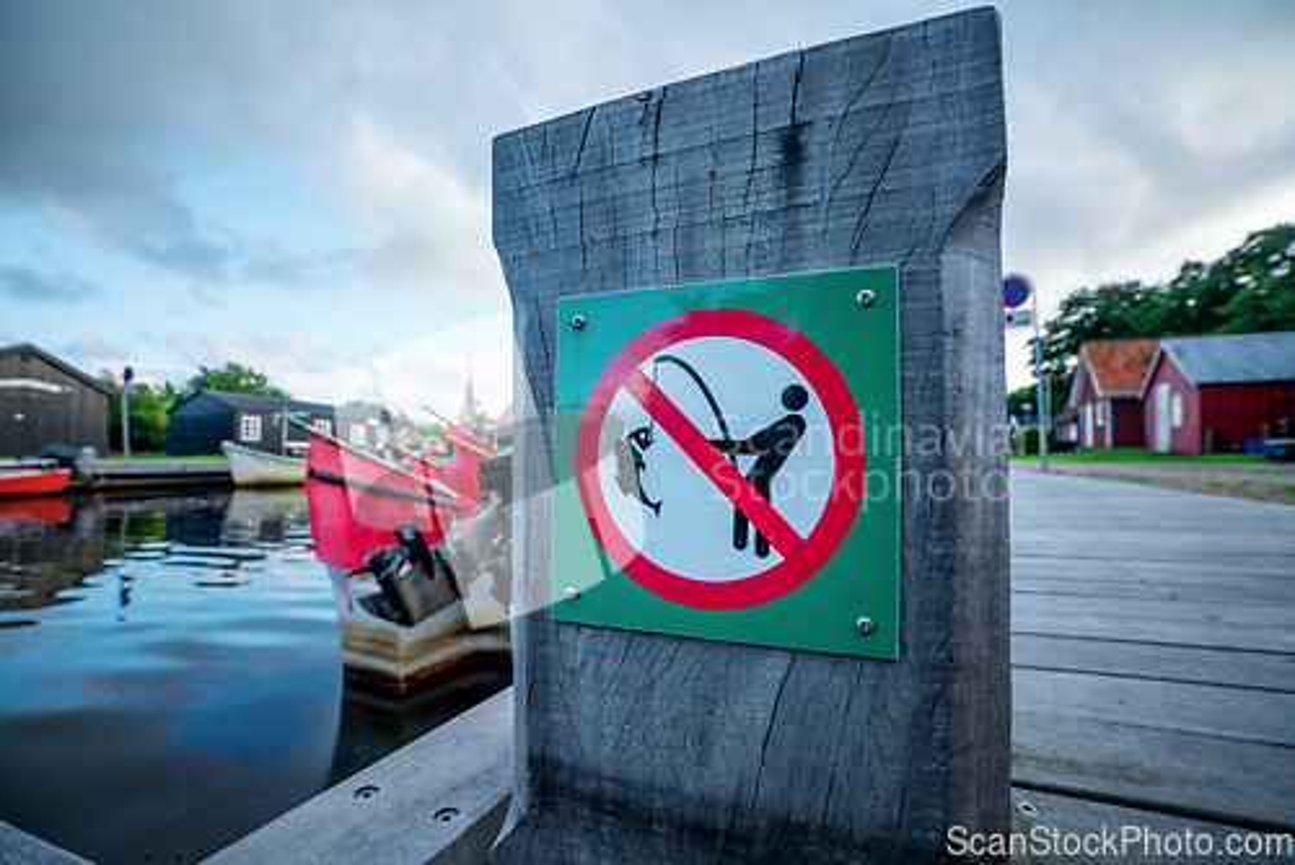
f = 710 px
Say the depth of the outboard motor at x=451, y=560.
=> 439.8 cm.
